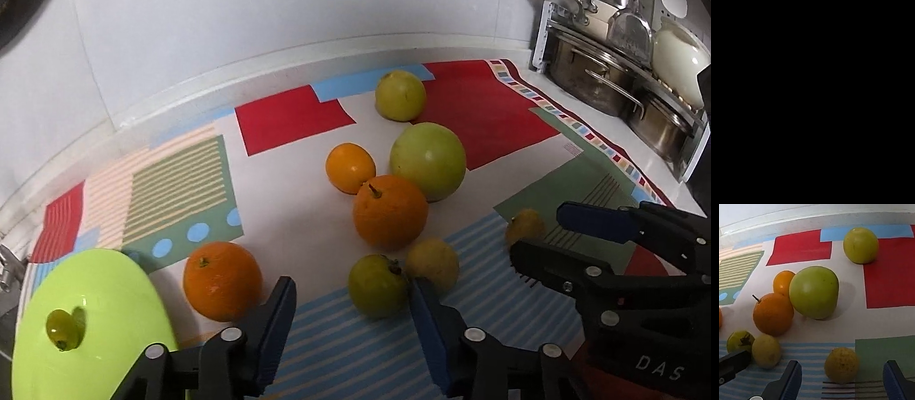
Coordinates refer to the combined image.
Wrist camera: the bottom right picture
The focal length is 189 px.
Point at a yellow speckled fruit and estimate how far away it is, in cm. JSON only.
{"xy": [842, 364], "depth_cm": 12.6}
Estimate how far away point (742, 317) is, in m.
0.20
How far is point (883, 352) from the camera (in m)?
0.15
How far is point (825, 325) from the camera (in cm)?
18.2
